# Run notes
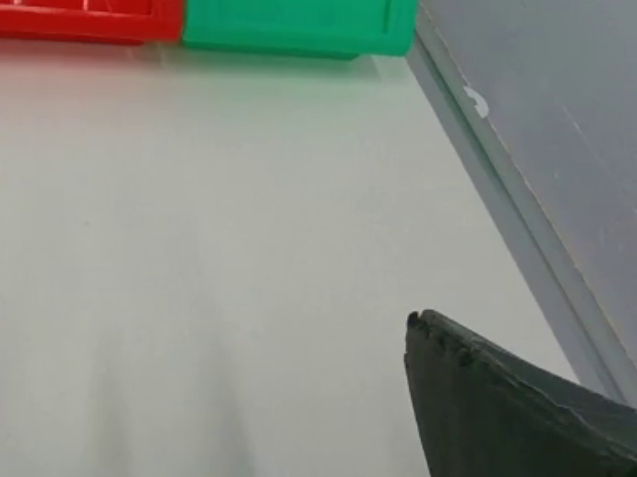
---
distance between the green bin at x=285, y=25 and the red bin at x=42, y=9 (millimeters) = 115
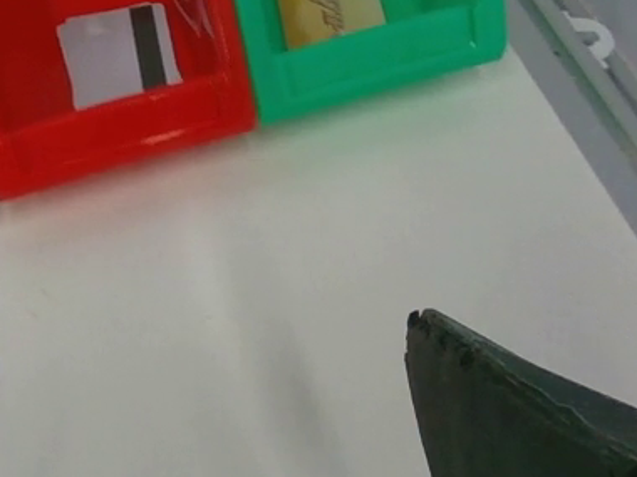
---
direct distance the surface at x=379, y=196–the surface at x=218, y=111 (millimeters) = 84
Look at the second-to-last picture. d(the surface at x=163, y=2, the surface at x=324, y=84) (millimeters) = 104
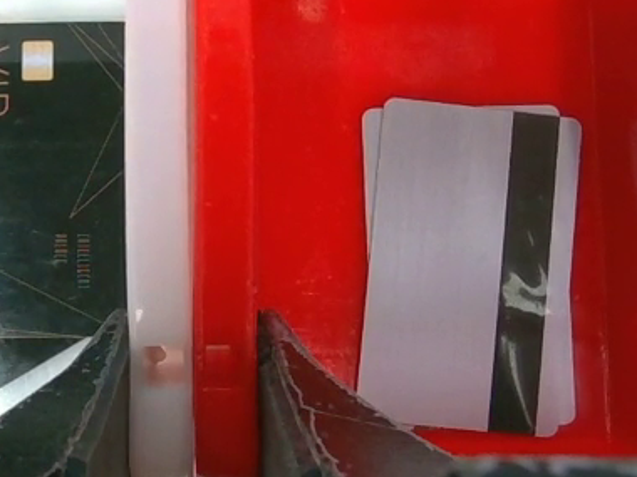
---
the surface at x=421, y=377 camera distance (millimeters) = 191
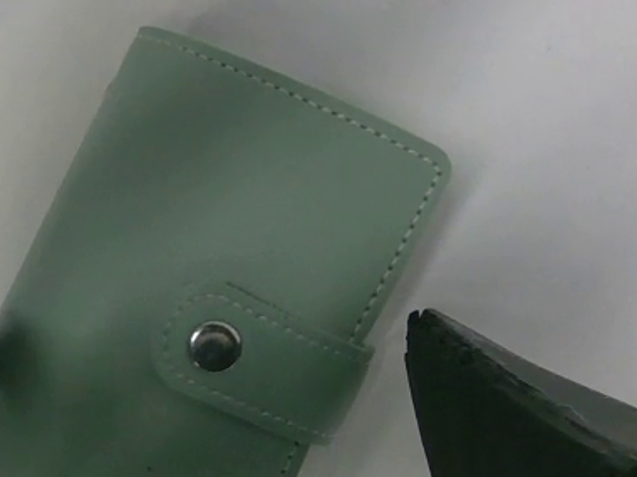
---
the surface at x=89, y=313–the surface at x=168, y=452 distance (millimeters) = 30
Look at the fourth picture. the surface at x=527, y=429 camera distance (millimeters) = 99
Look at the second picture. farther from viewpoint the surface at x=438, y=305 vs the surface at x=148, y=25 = surface at x=148, y=25
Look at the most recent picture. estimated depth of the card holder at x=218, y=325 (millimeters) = 131
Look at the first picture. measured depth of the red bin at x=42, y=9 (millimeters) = 297
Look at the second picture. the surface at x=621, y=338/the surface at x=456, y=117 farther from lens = surface at x=456, y=117
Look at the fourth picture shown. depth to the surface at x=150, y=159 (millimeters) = 139
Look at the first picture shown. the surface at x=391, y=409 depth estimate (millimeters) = 271
